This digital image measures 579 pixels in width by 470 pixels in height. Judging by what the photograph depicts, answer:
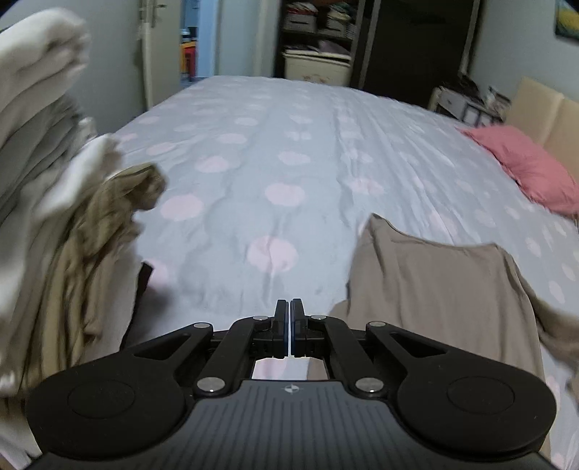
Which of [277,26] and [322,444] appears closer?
[322,444]

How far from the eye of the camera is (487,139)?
1011mm

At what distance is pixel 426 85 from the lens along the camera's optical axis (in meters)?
1.829

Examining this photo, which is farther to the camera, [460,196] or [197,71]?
[197,71]

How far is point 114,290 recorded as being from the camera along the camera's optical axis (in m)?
0.197

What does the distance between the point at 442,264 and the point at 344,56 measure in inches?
86.18

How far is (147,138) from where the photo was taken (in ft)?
2.058

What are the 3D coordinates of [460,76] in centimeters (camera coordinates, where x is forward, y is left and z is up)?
(171.7, -147.8, 145.4)

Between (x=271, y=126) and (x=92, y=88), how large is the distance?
1281 mm

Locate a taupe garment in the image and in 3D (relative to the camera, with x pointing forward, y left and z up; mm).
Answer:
[434,289], at (367, -215, -72)

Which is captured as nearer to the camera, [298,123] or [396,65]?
[298,123]

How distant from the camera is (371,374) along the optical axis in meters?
0.064

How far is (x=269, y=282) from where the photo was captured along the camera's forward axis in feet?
1.139

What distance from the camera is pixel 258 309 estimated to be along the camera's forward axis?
12.50 inches

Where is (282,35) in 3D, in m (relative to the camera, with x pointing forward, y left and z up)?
(1.818, 0.091, 1.754)

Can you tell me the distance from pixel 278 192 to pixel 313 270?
0.183 m

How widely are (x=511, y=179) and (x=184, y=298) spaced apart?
118.1 centimetres

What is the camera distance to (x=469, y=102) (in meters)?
1.362
